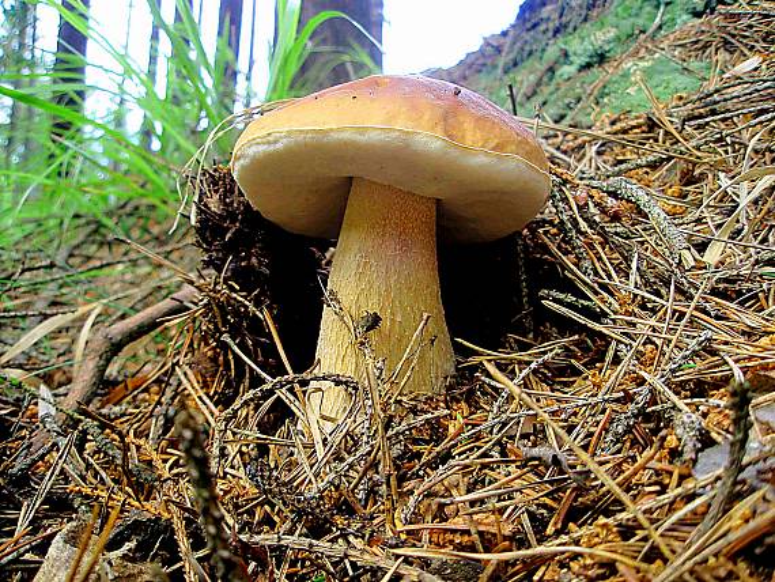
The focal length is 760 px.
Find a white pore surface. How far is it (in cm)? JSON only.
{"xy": [390, 159], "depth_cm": 24.3}
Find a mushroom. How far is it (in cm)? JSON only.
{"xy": [392, 203], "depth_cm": 27.6}
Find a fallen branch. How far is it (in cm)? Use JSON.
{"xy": [120, 341], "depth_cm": 29.6}
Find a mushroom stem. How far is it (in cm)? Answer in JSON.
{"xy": [385, 290], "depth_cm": 27.5}
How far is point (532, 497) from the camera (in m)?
0.196
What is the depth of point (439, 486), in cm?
21.3
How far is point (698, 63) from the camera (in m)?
0.390
